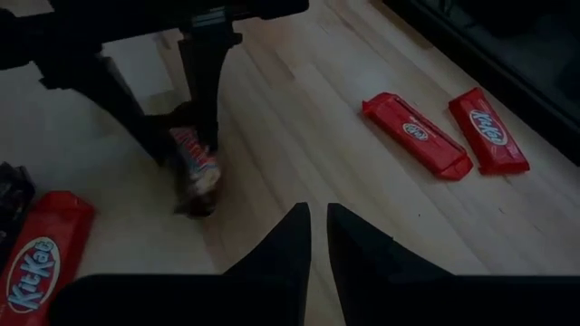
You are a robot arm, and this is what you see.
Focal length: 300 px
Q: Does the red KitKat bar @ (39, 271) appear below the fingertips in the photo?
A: yes
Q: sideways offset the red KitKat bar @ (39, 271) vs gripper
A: 13.9 centimeters to the left
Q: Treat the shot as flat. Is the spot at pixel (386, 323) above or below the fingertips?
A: below
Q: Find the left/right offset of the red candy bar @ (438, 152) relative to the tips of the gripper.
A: 9.4 centimeters to the right
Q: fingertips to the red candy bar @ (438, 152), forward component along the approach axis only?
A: around 10.7 centimeters
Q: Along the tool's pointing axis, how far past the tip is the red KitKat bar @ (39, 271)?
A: around 2.4 centimeters
